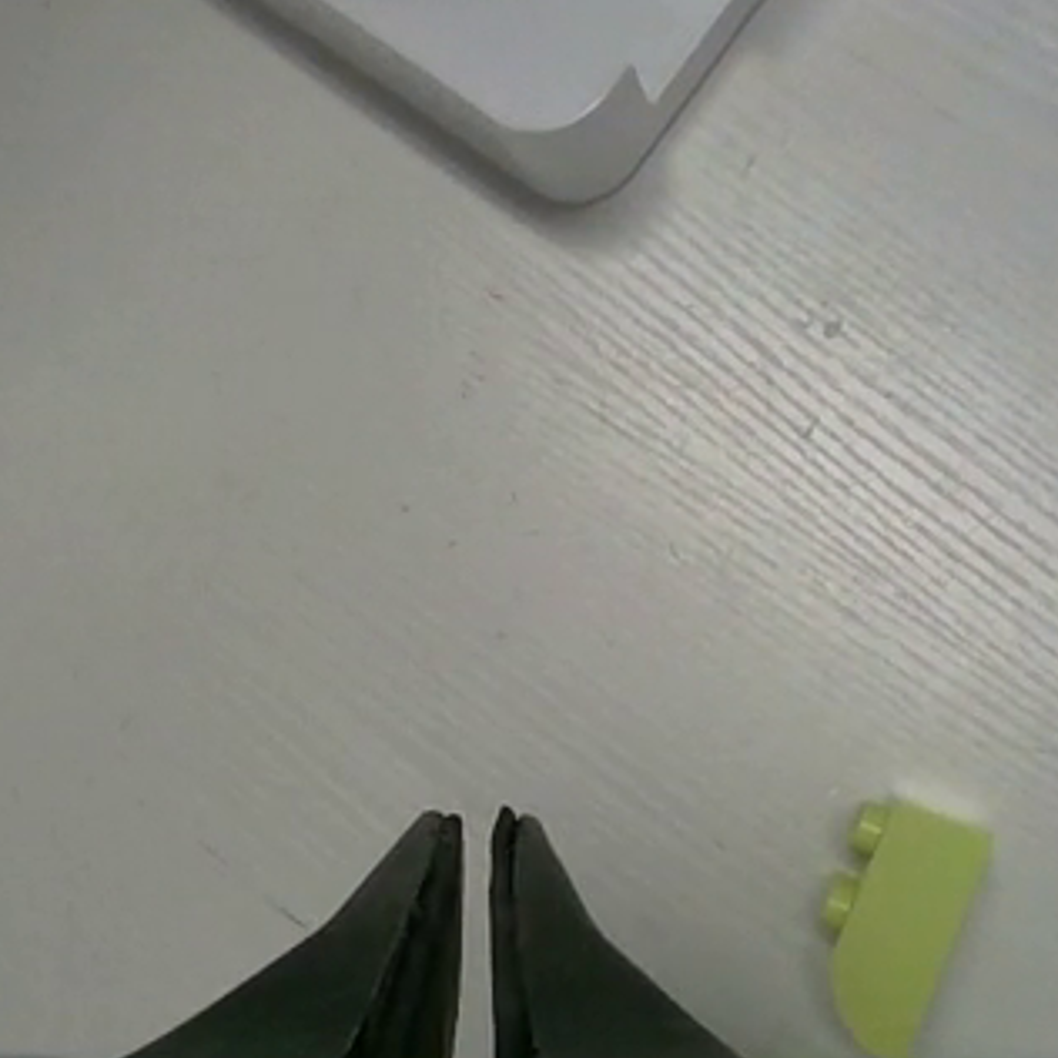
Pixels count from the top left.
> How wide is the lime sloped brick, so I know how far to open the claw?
My estimate is 0.025 metres.
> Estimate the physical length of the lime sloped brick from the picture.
around 0.043 metres
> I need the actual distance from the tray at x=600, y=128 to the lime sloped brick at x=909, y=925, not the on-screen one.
About 0.168 metres.
